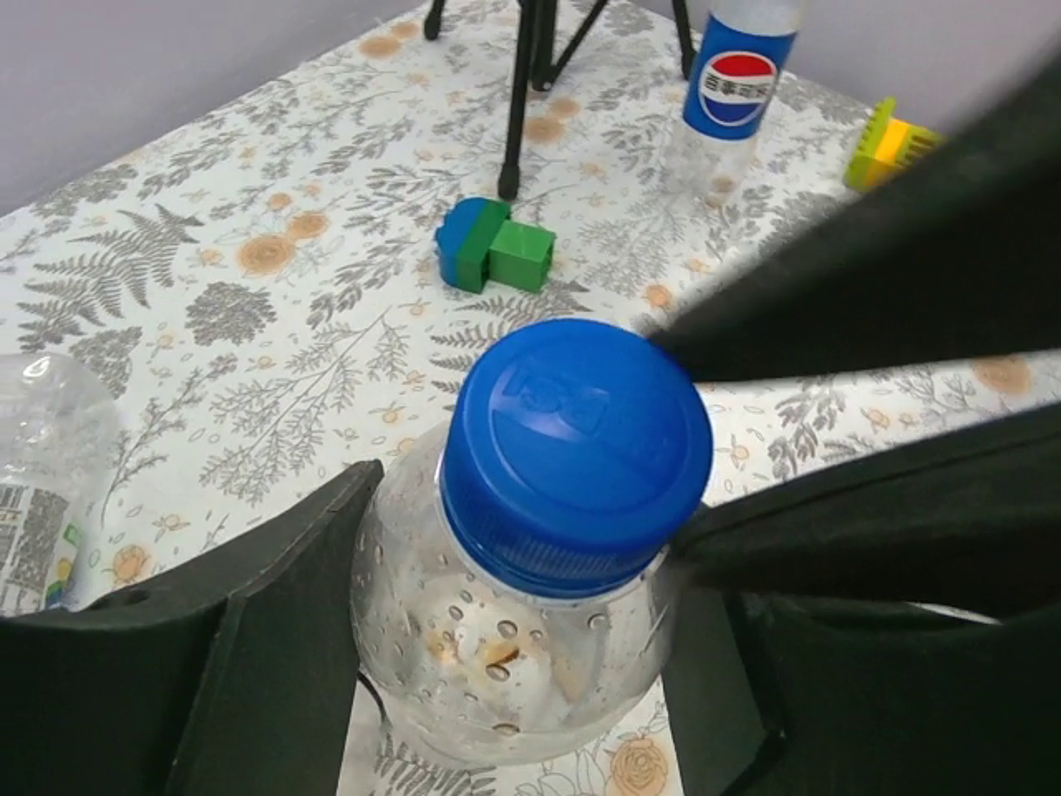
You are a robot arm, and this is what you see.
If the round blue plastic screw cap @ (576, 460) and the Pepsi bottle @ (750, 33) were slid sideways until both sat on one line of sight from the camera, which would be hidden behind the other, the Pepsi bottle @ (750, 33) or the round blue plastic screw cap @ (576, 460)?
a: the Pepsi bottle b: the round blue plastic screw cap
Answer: a
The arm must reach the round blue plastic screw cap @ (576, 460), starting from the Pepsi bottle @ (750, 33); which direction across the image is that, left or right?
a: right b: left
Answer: b
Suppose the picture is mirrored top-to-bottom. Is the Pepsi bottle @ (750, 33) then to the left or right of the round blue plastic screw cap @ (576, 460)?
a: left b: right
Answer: b
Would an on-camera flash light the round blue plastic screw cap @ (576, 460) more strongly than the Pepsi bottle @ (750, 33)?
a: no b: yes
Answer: b
